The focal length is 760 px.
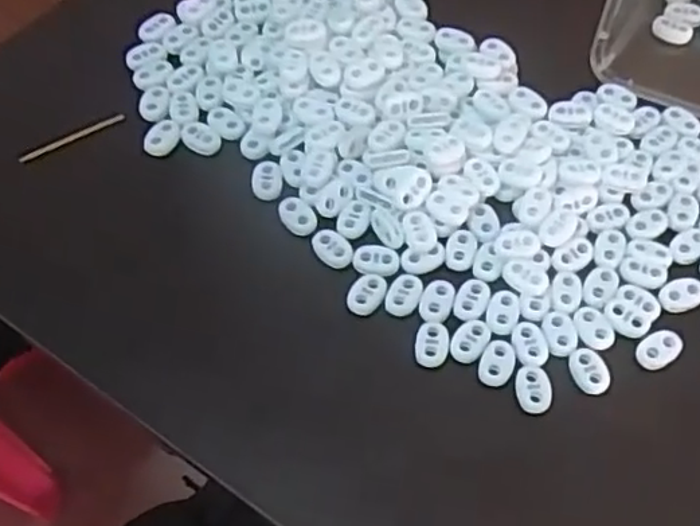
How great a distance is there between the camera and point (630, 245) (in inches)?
14.72

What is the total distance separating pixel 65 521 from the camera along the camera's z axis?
3.509ft

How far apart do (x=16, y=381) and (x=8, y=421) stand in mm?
61

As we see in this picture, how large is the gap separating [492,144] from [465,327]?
101 mm

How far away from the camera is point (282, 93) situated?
16.85 inches

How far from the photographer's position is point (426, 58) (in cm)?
43.6

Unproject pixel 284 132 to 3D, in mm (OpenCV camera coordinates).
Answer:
(-34, -66, 418)

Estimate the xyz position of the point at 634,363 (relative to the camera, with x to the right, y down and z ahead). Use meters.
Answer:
(0.131, 0.047, 0.341)

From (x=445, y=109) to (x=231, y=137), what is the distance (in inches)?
4.49

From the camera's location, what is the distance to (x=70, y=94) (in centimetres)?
48.9

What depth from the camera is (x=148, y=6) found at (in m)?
0.481

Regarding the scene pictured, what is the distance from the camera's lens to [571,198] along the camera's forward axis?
0.386 metres

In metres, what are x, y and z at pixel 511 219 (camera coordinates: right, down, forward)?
(0.082, -0.020, 0.387)

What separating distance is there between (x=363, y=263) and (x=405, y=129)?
0.081m

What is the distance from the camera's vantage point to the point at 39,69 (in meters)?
0.476

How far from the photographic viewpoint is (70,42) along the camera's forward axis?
1.577ft

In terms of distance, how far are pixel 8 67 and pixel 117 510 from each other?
2.560ft
